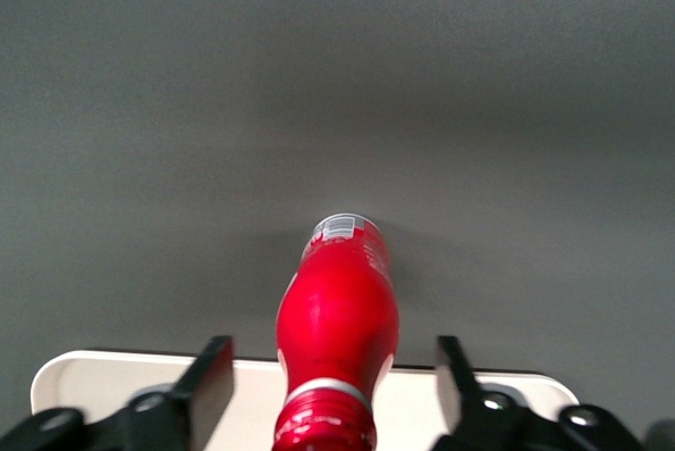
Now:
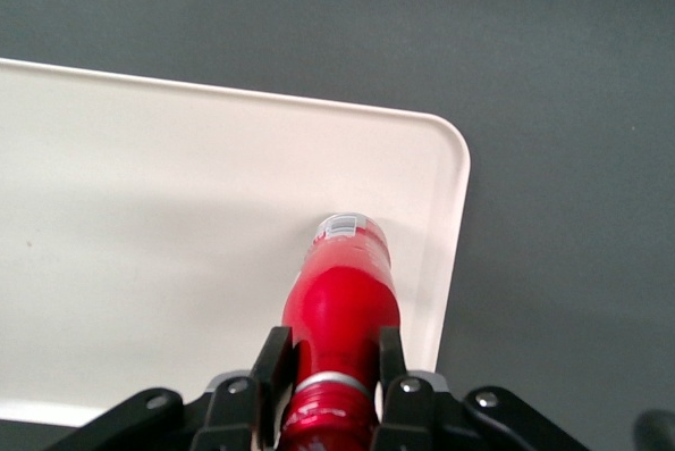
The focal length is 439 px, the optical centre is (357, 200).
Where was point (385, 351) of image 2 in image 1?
on the gripper
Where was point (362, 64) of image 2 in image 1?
[467, 327]
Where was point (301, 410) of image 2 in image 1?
moved
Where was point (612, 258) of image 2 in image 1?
out of view
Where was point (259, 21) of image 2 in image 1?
hidden
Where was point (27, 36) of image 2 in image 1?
[135, 327]
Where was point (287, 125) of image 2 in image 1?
[395, 389]
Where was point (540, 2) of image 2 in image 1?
[647, 255]
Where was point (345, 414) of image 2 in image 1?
moved
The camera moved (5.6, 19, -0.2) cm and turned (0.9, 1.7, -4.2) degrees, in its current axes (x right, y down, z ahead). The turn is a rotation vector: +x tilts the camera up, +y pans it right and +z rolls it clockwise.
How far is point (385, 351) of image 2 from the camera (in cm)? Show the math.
Same point in image 1: it moves with the camera, so can't triangulate
Estimated depth: about 12.9 cm
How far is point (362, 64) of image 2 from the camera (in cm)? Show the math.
Same point in image 1: (467, 327)
Lens distortion: small
With the camera's turn undone = (467, 327) rotated by (-0.9, -1.7, 4.2) degrees = (444, 341)
Parallax in y = 341 - 64 = 277 px
Pixels from centre = 341 - 200 = 141 px
Depth = (focal length * move down - pixels from centre * move ahead) / parallax = (439 * 19 - 141 * (-0.2)) / 277 = (8341 - (-28.2)) / 277 = 8369.2 / 277 = 30.2 cm
